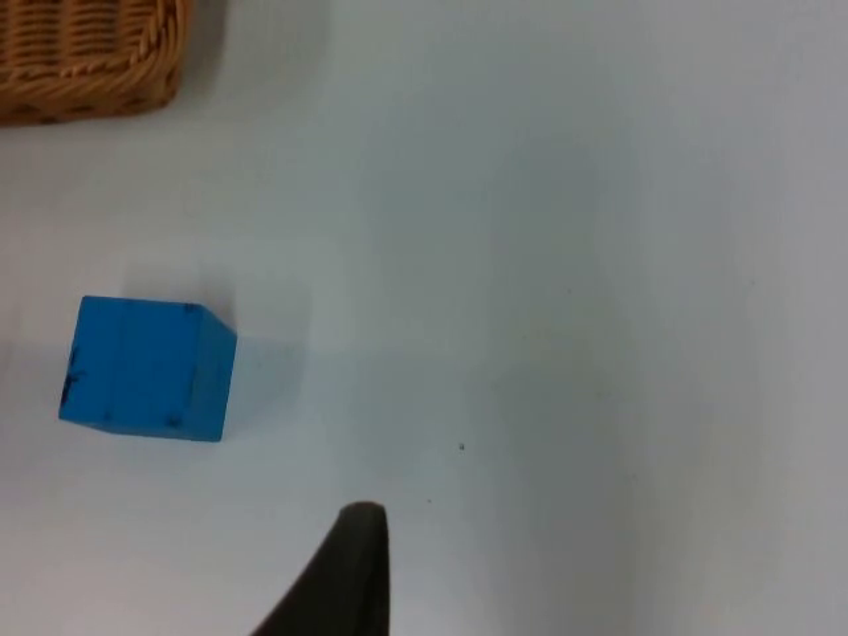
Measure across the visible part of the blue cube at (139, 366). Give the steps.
Real size ≈ 6.6 cm
Edges: (69, 358), (231, 378)
Size in pixels = sqrt((231 - 69)^2 + (378 - 358)^2) = 163 px
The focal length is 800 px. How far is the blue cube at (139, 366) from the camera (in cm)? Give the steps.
Depth = focal length * real size / size in pixels = 800 * 6.6 / 163 = 32.4 cm
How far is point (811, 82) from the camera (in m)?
0.380
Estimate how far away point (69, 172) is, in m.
0.387
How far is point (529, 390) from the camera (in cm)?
35.1
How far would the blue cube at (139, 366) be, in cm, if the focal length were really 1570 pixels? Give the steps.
Depth = focal length * real size / size in pixels = 1570 * 6.6 / 163 = 63.6 cm
